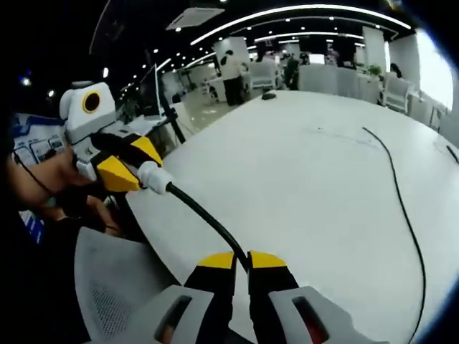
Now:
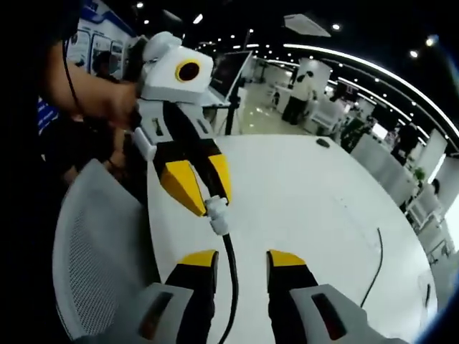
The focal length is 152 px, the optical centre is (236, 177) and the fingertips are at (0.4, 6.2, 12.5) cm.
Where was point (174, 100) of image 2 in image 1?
[97, 129]
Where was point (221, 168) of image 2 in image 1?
[144, 145]
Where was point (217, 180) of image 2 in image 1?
[143, 155]
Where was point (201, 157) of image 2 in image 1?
[126, 148]
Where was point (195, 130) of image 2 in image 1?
[117, 136]
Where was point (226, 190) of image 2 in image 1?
[155, 157]
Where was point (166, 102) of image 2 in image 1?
[91, 135]
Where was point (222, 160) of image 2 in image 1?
[144, 141]
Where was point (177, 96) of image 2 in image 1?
[96, 124]
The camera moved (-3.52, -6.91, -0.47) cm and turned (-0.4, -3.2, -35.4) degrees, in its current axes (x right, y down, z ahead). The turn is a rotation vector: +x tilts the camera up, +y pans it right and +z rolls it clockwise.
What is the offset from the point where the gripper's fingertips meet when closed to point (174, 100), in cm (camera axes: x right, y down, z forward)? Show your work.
Match in image 1: (97, 129)
Lens distortion: too large to triangulate
Depth by eye ≈ 15.1 cm
Right of the camera ≈ -7.2 cm
Down from the camera ≈ -9.1 cm
Offset = (right, down, depth) - fingertips = (-7.2, -9.1, 15.1) - (0.4, 6.2, 12.5) = (-7.6, -15.3, 2.6) cm
Between the fingers? no
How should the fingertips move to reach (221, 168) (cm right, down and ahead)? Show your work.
Match in image 1: (144, 145)
Lens distortion: too large to triangulate
Depth by eye ≈ 14.5 cm
Right of the camera = (x - centre x) * depth / focal length = (221 - 236) * 14.5 / 152 = -1.4 cm
Down from the camera = (y - centre y) * depth / focal length = (168 - 177) * 14.5 / 152 = -0.9 cm
Offset = (right, down, depth) - fingertips = (-1.4, -0.9, 14.5) - (0.4, 6.2, 12.5) = (-1.8, -7.1, 2.0) cm
Between the fingers? no
